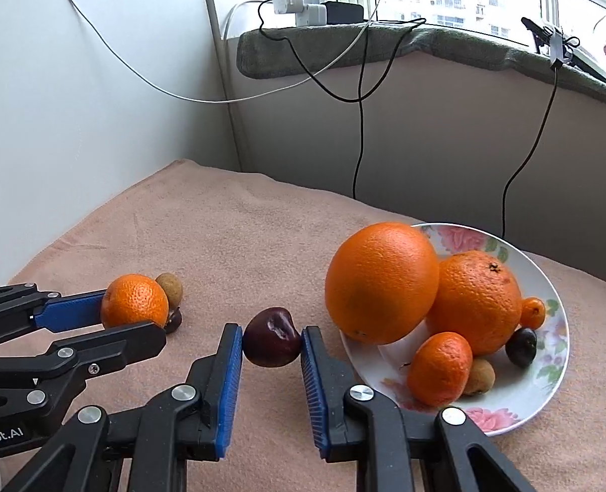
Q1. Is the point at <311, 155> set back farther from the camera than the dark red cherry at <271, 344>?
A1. yes

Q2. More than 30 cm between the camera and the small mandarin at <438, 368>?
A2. no

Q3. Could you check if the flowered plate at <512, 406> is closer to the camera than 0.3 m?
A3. yes

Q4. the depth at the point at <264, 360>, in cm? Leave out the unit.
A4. 11.1

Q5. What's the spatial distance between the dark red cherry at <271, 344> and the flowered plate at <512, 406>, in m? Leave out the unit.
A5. 0.152

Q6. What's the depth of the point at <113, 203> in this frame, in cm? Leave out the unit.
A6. 38.5

